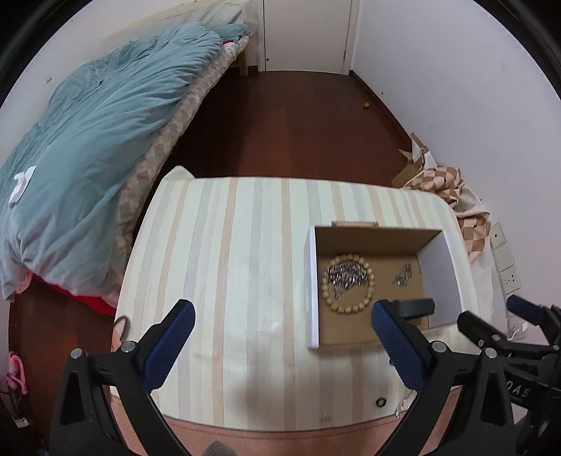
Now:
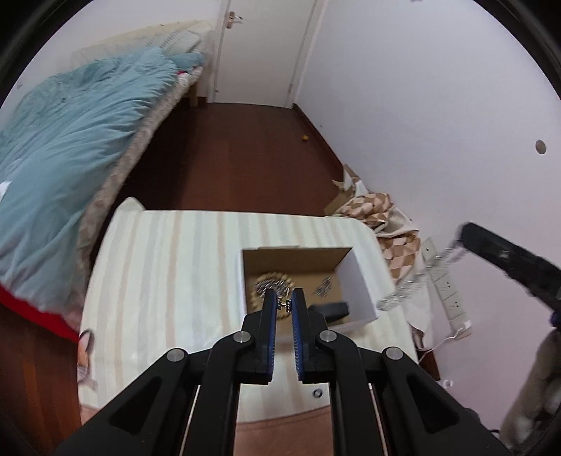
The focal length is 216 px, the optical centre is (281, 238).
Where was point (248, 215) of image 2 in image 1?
[317, 184]
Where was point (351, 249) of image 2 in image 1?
[440, 233]
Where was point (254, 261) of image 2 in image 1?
[328, 241]
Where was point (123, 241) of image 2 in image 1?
[167, 215]
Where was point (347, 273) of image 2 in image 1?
[431, 261]
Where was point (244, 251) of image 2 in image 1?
[316, 228]
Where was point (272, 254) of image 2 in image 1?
[352, 234]
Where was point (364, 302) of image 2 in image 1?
[451, 298]
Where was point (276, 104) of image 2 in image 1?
[331, 70]
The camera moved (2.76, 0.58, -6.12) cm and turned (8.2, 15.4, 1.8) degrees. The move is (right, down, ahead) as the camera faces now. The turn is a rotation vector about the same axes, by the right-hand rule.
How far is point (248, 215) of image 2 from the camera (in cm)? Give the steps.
Match in image 1: (317, 184)
Lens distortion: small
With the camera's turn undone = (317, 184) rotated by (-8.2, -15.4, -1.8) degrees = (257, 216)
Shift in x = 257 - 248 = 9 px, too small to triangulate
Estimated depth: about 41.2 cm
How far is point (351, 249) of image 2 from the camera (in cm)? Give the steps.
Match in image 1: (440, 233)
Lens distortion: too large to triangulate
Estimated depth: about 32.8 cm
